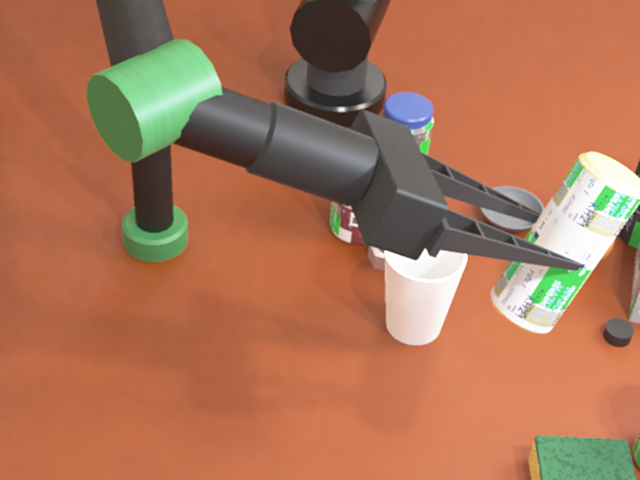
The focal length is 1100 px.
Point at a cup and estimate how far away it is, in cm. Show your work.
Location: (420, 298)
Edges: (386, 296), (452, 296)
Apparent span = 452 − 386 = 66 px
Real span ≈ 7.1 cm
Distance = focal length × real span / apparent span = 1100 × 7.1 / 66 = 118.3 cm
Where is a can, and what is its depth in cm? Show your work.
Location: (569, 235)
Edges: (512, 324), (619, 163)
Apparent span = √((619 − 512)² + (324 − 163)²) = 193 px
Real span ≈ 13.9 cm
Distance = focal length × real span / apparent span = 1100 × 13.9 / 193 = 79.2 cm
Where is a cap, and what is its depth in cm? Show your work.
Location: (618, 332)
Edges: (613, 345), (623, 319)
Apparent span = √((623 − 613)² + (345 − 319)²) = 28 px
Real span ≈ 3.3 cm
Distance = focal length × real span / apparent span = 1100 × 3.3 / 28 = 129.6 cm
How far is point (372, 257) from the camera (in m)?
1.302
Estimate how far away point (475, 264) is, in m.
1.319
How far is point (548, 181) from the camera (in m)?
1.442
